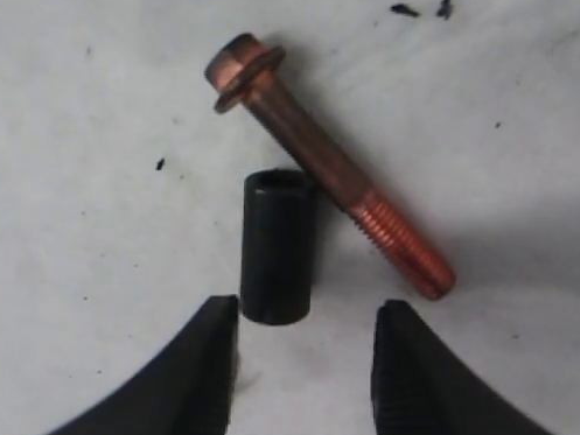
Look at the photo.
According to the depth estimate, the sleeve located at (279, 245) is 13.1 centimeters from the camera.
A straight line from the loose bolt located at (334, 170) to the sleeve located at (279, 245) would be 2.1 centimeters long.
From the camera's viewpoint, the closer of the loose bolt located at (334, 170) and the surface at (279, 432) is the loose bolt located at (334, 170).
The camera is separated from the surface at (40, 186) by 17.2 centimeters.
